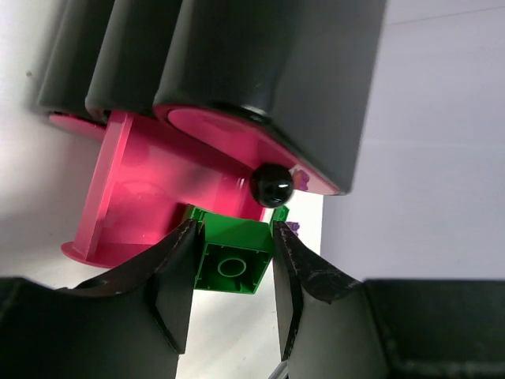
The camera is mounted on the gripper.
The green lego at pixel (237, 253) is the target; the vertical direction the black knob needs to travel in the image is down.
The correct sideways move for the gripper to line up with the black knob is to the right.
